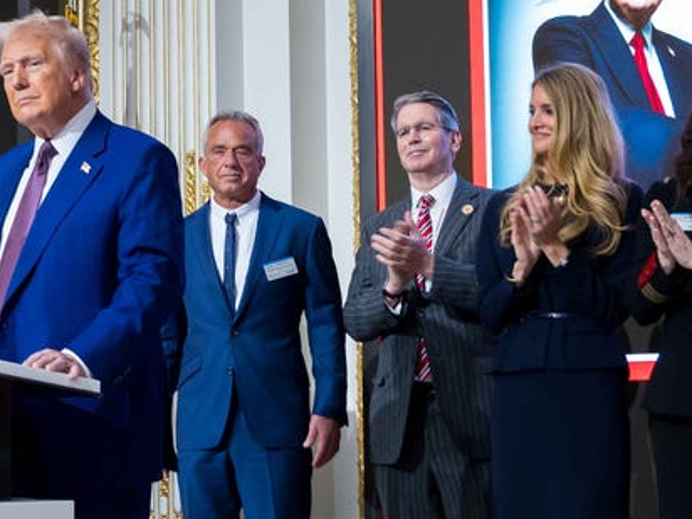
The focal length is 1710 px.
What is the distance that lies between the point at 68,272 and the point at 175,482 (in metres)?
2.94

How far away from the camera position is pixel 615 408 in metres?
3.78

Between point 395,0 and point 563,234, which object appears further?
point 395,0

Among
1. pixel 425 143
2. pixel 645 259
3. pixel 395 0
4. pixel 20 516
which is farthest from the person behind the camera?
pixel 395 0

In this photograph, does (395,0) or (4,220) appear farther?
(395,0)

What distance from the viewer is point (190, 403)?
4539mm

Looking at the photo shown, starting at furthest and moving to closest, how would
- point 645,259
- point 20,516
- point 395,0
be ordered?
point 395,0, point 645,259, point 20,516

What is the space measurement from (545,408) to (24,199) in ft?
4.63

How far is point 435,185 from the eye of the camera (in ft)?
14.3

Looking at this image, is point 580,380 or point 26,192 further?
point 580,380

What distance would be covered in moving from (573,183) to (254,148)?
1.06 metres

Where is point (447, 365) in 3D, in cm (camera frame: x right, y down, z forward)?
(24, 25, 421)

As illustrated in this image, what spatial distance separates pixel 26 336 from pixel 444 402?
167cm

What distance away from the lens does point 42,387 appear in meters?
2.52

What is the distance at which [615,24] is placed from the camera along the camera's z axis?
4.58 meters

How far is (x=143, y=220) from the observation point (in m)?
2.72

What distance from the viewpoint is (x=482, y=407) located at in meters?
4.19

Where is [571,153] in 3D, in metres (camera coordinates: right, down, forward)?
(0.49, -0.23, 3.81)

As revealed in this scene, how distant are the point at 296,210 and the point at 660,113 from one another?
96cm

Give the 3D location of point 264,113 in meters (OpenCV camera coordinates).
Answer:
(-0.26, -0.47, 5.49)

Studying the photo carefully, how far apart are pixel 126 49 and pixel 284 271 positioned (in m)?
1.66

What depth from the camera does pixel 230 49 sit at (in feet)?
18.2

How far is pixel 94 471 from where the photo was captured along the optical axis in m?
2.68
